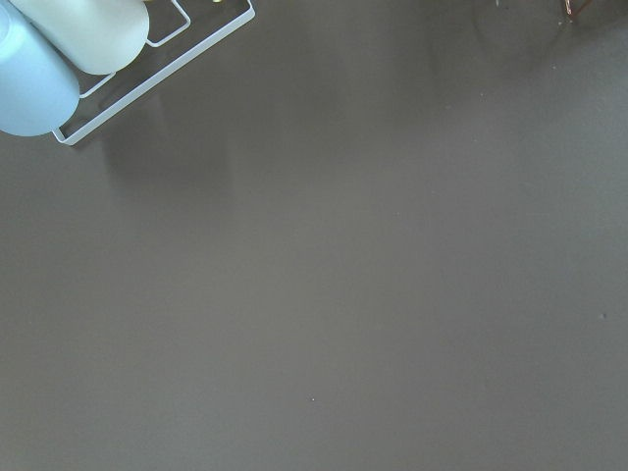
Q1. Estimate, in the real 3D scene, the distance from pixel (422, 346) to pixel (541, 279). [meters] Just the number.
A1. 0.123

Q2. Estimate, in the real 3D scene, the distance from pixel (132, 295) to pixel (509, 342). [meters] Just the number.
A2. 0.360

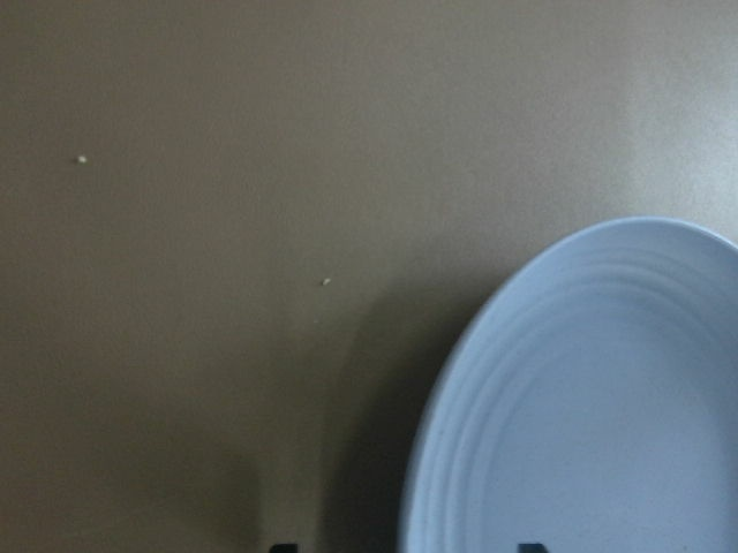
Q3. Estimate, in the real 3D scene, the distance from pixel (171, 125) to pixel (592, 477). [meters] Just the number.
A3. 0.196

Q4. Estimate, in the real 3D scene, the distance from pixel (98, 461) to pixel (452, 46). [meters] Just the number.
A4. 0.189

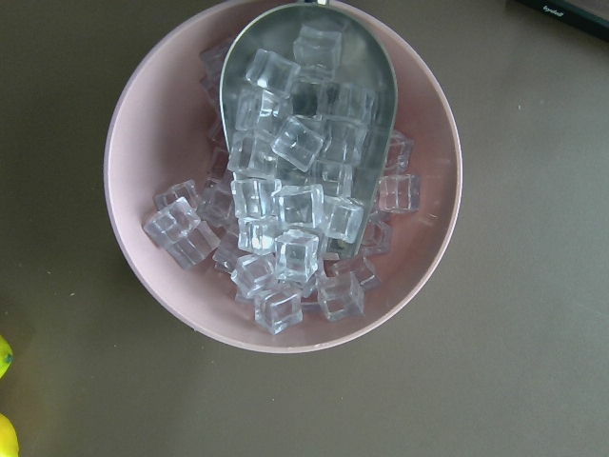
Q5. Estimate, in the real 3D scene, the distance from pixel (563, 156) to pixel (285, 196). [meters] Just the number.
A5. 0.234

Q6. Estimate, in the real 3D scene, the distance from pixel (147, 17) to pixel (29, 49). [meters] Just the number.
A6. 0.094

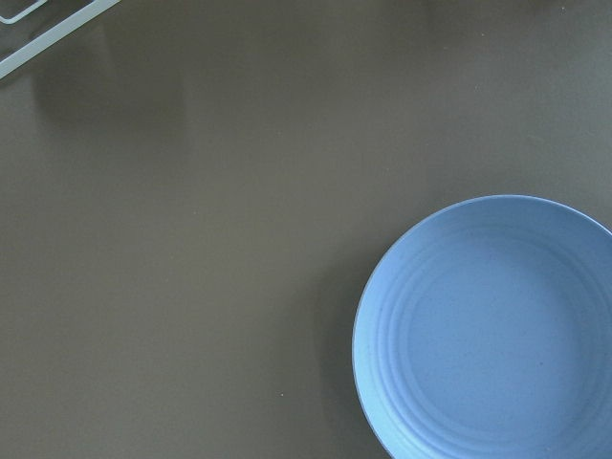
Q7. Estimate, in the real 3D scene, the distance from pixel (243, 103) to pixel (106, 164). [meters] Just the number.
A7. 0.120

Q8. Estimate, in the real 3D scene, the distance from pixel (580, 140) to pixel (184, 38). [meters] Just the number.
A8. 0.327

